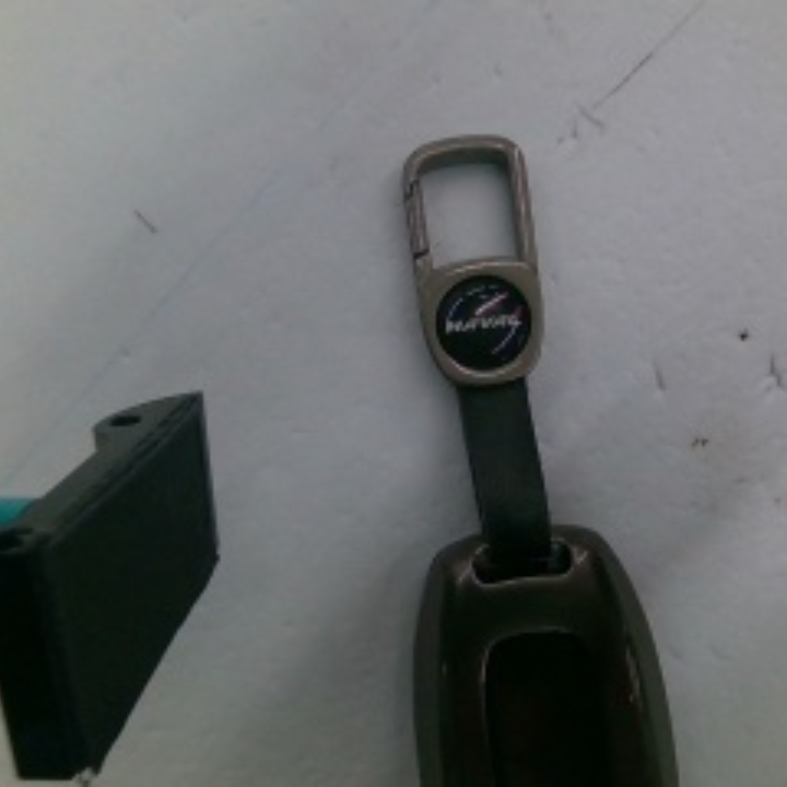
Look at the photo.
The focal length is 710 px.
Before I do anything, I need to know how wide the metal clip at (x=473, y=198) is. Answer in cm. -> 2.1cm
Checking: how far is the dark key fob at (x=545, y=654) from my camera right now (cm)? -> 11.0cm
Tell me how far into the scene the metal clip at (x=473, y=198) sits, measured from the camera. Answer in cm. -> 12.6cm
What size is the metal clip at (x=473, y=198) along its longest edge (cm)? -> 4.2cm
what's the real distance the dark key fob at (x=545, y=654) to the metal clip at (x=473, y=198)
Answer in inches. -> 3.0in
